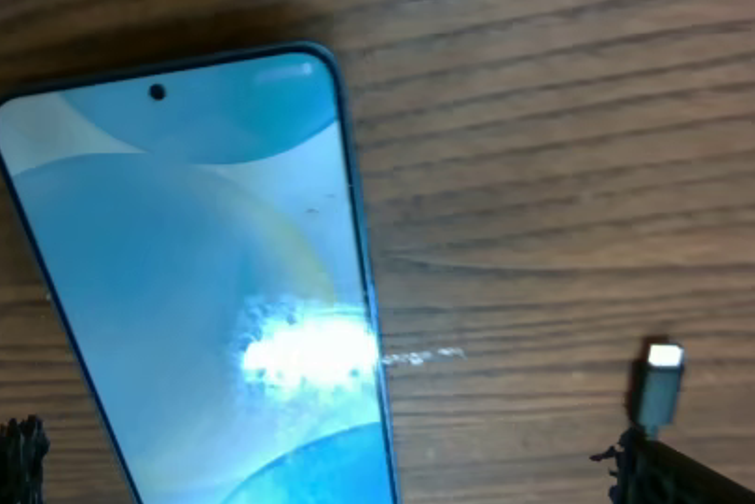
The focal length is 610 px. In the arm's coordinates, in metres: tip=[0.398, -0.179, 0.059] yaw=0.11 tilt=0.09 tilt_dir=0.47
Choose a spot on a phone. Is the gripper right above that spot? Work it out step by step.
Phone: pixel (178, 163)
Going straight down, the gripper lands at: (314, 312)
Offset right in the picture ~ -0.027 m
Offset up in the picture ~ 0.036 m
Picture right, in the arm's axes = (cos(yaw), sin(yaw)) = (cos(0.11), sin(0.11)) = (0.994, 0.110)
Picture up, in the arm's axes = (-sin(yaw), cos(yaw)) = (-0.110, 0.994)
Move = offset right * picture right + offset up * picture up = -0.027 * (0.994, 0.110) + 0.036 * (-0.110, 0.994) = (-0.031, 0.033) m
Target = tip + move = (0.398, -0.179) + (-0.031, 0.033) = (0.367, -0.146) m
Distance to move = sqrt((-0.031)**2 + 0.033**2) = 0.045 m
Lined up (within 0.02 m)? 0.045 >= 0.02, so no
